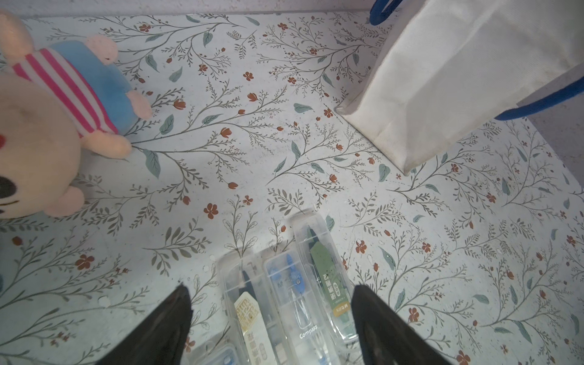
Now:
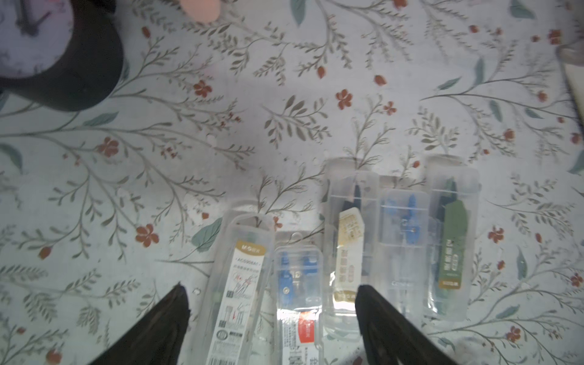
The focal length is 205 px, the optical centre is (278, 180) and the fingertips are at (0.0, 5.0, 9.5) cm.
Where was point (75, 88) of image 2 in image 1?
out of view
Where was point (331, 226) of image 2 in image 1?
[232, 318]
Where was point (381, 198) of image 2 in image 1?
[267, 270]
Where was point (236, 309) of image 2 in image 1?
out of view
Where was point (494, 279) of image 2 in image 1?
[378, 280]
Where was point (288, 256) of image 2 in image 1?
out of view
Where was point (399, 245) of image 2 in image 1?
[293, 300]
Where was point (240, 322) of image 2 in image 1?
out of view
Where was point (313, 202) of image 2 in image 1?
[216, 303]
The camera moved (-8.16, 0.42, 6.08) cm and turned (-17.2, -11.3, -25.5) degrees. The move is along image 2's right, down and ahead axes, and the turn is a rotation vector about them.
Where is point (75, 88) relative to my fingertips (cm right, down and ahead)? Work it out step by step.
In image 1: out of view, so can't triangulate
Depth ≈ 14.9 cm
Right of the camera ≈ -14.8 cm
Down from the camera ≈ -6.3 cm
From the fingertips = (right, down, depth) - fingertips = (-14.8, -6.3, 14.9) - (0.0, 5.0, 9.5) = (-14.8, -11.3, 5.4) cm
Between the fingers? no
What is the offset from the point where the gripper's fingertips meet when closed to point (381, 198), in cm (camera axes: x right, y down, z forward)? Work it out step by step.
In image 1: (267, 270)
Lens distortion: small
With the camera's turn undone = (267, 270) rotated by (17.2, 11.3, 25.5) degrees = (284, 201)
Parallax in x = 284 - 381 = -97 px
Pixels from centre = 284 - 278 = 6 px
Depth = (focal length * move right - pixels from centre * move ahead) / parallax = (205 * (-8.16) - 6 * 6.08) / (-97) = (-1672.8 - 36.48) / (-97) = -1709.28 / (-97) = 17.6 cm
Right of the camera = (x - centre x) * depth / focal length = (381 - 278) * 17.6 / 205 = 8.8 cm
Down from the camera = (y - centre y) * depth / focal length = (198 - 180) * 17.6 / 205 = 1.5 cm
From the fingertips = (right, down, depth) - fingertips = (8.8, 1.5, 17.6) - (0.0, 5.0, 9.5) = (8.8, -3.5, 8.1) cm
Between the fingers? no
